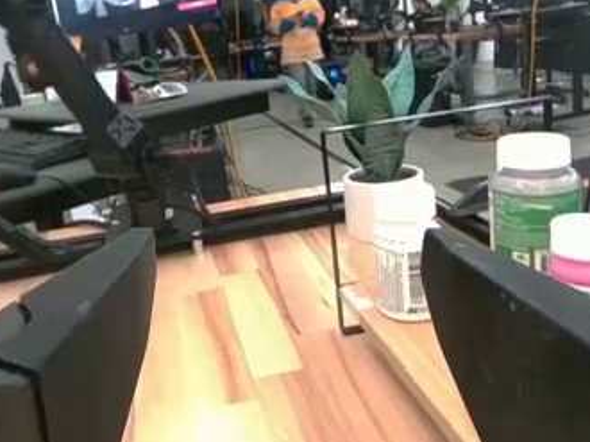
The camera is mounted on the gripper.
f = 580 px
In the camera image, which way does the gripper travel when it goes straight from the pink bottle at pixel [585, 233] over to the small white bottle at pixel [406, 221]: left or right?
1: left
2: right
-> 1
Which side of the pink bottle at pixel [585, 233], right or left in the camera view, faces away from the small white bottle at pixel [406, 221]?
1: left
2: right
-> 2
